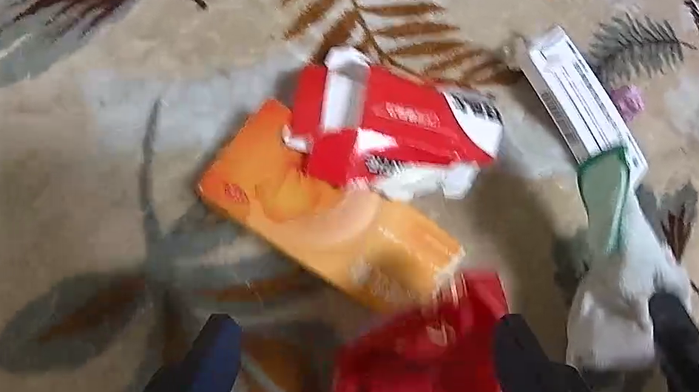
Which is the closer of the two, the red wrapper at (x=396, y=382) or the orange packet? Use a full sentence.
Comparing how far the red wrapper at (x=396, y=382) and the orange packet are from the camera, the nearer is the red wrapper.
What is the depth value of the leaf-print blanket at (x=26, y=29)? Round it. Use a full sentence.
From where the picture was taken, the leaf-print blanket is about 6 inches away.
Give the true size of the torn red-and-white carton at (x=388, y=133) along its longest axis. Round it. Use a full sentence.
The estimate for the length of the torn red-and-white carton at (x=388, y=133) is 3 inches.
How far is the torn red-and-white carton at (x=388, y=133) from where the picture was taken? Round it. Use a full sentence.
The distance between the lens and the torn red-and-white carton at (x=388, y=133) is 7 inches.
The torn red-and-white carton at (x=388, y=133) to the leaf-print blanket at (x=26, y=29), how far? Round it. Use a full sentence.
The estimated distance from the leaf-print blanket at (x=26, y=29) to the torn red-and-white carton at (x=388, y=133) is 7 inches.
